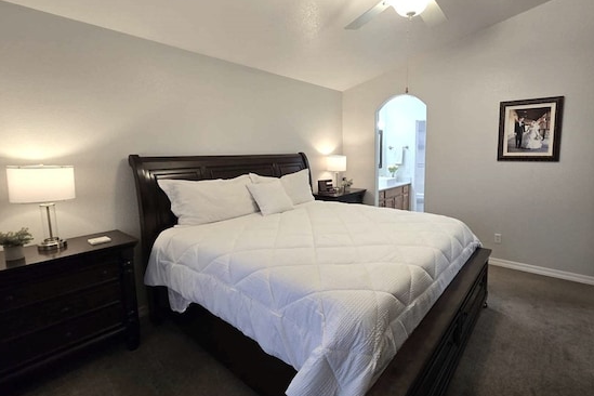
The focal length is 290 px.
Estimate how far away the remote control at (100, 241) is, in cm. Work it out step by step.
Opposite edges: (88, 242), (111, 238)
Actual span across the line of sight ≈ 17.0 cm
Span in the image = √((111 − 88)² + (242 − 238)²) = 23 px
Distance = focal length × actual span ÷ span in the image = 290 × 17.0 ÷ 23 = 214.3 cm
